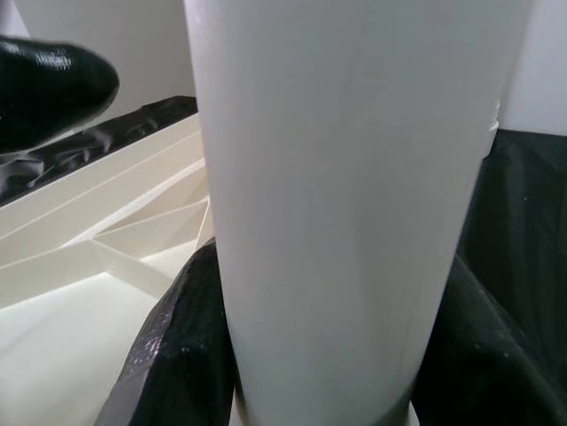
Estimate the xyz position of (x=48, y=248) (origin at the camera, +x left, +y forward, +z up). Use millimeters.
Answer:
(191, 292, -34)

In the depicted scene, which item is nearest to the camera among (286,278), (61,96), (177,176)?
(286,278)

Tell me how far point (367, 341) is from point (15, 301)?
0.281m

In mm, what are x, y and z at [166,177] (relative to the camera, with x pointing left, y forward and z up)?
(129, 401, 32)

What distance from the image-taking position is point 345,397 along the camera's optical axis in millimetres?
57

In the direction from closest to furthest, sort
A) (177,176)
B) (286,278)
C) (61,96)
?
(286,278) → (61,96) → (177,176)

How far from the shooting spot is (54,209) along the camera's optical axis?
0.319 metres

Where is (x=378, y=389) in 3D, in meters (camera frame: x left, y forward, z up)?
(-0.016, 0.057, -0.029)

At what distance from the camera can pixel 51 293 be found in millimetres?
256

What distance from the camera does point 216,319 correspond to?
60 mm

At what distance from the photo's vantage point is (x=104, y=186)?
35.3cm

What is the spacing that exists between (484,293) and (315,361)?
1.24 inches

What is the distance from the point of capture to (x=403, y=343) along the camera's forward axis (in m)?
0.055

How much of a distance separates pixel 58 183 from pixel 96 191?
1.25 inches

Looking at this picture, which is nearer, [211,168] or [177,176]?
[211,168]

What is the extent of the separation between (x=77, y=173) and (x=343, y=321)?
355 millimetres

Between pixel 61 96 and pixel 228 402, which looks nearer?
pixel 228 402

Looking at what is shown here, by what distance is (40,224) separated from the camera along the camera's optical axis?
30.5 cm

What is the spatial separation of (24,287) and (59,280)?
0.022m

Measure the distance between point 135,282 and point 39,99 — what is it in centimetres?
19.1

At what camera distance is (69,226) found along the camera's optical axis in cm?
31.4

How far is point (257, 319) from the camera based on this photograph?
0.184 feet
